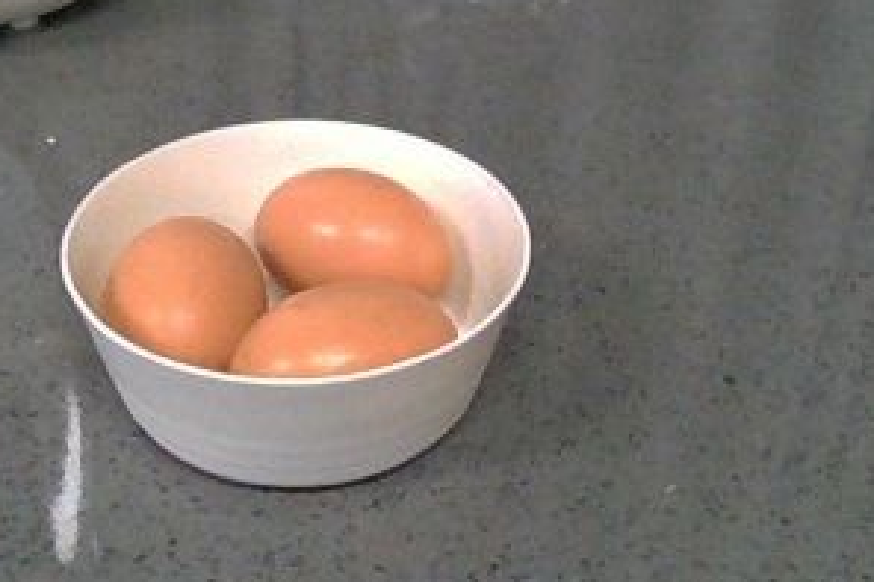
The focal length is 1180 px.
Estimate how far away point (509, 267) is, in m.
0.30
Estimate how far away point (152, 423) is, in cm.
28.6
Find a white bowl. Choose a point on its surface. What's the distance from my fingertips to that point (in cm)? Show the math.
Where the fingertips would meet: pixel (440, 455), depth ~ 10.0 cm
White bowl: pixel (355, 426), depth ~ 26.7 cm
Ahead = object depth - fingertip depth = 26.7 - 10.0 = 16.7 cm
Right of the fingertips ~ -0.6 cm
Down from the fingertips ~ 3.1 cm
Total distance = sqrt(ahead**2 + right**2 + down**2) = sqrt(16.7**2 + (-0.6)**2 + 3.1**2) = 17.0 cm
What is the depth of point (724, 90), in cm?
47.9
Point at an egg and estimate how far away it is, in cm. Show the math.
Location: (341, 326)
Opposite edges: (239, 342), (444, 313)
Span in pixels = sqrt((444 - 239)**2 + (342 - 313)**2) = 207 px
Physical span ~ 5.0 cm
Distance = focal length * physical span / span in pixels = 1180 * 5.0 / 207 = 28.5 cm
